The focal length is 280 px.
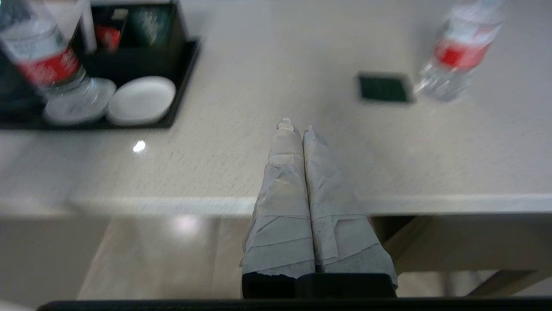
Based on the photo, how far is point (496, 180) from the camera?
0.35 meters

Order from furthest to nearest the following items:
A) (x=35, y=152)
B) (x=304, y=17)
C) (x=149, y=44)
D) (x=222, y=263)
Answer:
(x=222, y=263) > (x=304, y=17) > (x=149, y=44) > (x=35, y=152)

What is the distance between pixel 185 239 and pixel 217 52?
826 mm

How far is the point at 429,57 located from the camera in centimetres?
51.6

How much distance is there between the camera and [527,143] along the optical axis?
14.90 inches

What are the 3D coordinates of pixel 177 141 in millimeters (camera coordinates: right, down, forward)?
(-144, -22, 400)

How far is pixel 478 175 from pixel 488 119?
11.5cm

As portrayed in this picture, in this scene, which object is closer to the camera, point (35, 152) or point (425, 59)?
point (35, 152)

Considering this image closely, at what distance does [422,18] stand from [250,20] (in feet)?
1.26

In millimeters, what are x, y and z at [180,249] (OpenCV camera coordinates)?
(-390, 371, 1106)

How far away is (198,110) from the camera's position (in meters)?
0.44

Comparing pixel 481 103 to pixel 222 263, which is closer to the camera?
pixel 481 103

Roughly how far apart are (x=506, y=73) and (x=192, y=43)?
22.56 inches

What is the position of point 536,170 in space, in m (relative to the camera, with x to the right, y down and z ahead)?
(0.334, 0.017, 0.352)

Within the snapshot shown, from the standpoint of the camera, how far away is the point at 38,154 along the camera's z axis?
0.38 meters

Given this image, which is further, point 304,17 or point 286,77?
point 304,17

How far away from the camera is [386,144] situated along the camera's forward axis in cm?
39.1

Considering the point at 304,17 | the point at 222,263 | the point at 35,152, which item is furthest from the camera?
the point at 222,263

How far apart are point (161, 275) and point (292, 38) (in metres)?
0.95

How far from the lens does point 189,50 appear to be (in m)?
0.52

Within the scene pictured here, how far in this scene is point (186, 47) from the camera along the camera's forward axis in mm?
527

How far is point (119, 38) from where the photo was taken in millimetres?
454

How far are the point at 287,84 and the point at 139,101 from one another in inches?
9.54
